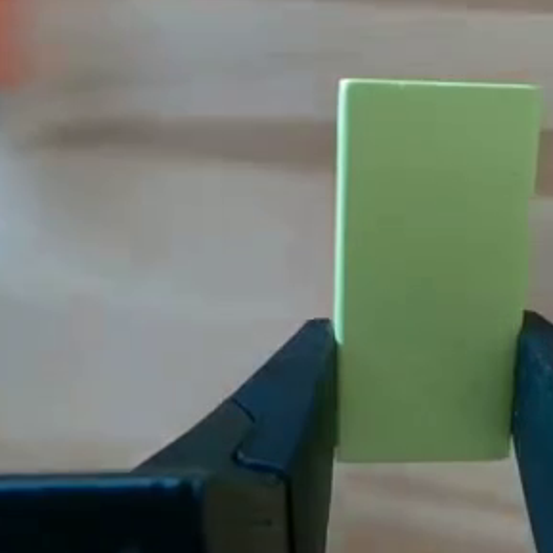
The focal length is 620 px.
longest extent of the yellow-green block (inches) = 2.3
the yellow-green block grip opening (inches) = 1.1
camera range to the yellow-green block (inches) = 3.5
